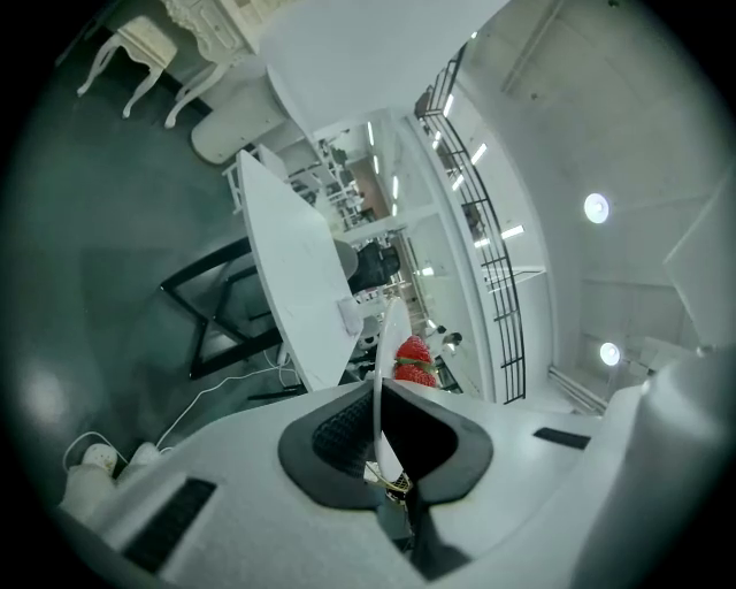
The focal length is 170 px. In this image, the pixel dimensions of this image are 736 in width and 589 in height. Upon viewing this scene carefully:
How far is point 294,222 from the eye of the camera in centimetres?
56.1

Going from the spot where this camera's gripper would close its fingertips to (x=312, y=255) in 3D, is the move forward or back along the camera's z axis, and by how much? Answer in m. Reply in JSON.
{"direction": "forward", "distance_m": 0.527}

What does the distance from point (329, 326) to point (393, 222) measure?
9.838 ft

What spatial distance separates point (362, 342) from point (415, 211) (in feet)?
8.79

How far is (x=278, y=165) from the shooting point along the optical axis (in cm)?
120.7

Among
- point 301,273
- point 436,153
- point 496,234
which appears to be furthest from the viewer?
point 496,234

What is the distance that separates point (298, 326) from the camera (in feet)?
1.30

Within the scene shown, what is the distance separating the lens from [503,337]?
3474 mm

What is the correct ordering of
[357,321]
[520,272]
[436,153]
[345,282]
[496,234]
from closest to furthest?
[357,321]
[345,282]
[436,153]
[496,234]
[520,272]

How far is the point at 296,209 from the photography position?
0.60 metres

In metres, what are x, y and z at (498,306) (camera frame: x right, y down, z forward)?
(2.882, 0.284, 3.487)

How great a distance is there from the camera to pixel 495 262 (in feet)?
10.82

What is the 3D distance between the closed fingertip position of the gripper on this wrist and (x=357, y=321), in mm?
638

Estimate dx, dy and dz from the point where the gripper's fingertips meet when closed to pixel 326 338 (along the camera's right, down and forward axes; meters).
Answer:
(-0.153, 0.085, 0.411)

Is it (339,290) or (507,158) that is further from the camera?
(507,158)

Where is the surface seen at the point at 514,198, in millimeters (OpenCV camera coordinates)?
(4096, -2773, 3825)

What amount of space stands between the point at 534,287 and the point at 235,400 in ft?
17.67

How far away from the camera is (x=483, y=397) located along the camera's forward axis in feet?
11.83

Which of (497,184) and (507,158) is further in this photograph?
(497,184)

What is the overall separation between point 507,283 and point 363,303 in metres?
4.00

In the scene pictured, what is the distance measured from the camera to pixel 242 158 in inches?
12.35

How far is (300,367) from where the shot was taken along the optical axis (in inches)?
13.61

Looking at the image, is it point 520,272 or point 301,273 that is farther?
point 520,272

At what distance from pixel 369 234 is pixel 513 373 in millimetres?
4893

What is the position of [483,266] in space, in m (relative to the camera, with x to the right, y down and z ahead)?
(2.365, -0.597, 3.334)

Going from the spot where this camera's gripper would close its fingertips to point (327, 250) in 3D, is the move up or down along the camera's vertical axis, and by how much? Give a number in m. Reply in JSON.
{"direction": "up", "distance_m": 0.278}

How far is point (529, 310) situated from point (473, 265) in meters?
2.08
